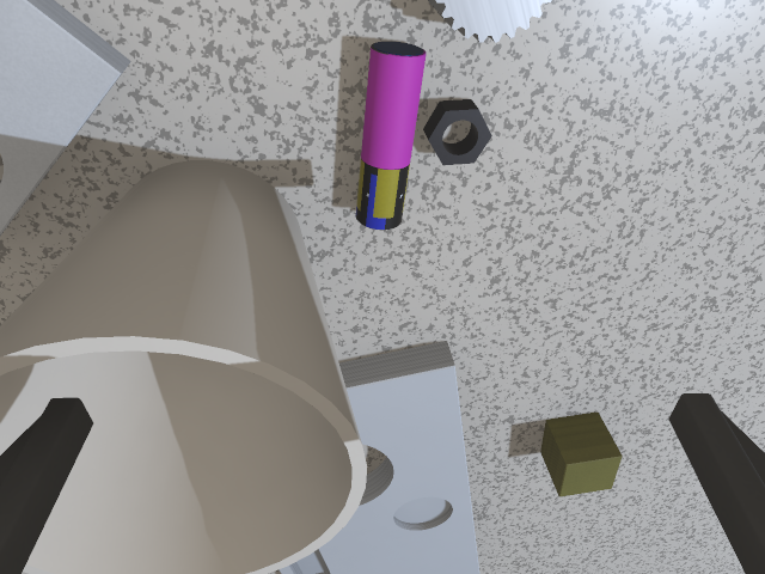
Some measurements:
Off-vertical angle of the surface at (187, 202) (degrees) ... 8
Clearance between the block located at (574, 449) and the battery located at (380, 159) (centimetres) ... 14
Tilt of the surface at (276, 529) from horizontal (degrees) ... 82
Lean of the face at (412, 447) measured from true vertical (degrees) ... 90
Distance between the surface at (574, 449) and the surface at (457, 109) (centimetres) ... 16
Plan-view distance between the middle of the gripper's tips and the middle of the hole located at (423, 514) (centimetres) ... 17
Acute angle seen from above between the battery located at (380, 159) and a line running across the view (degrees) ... 84
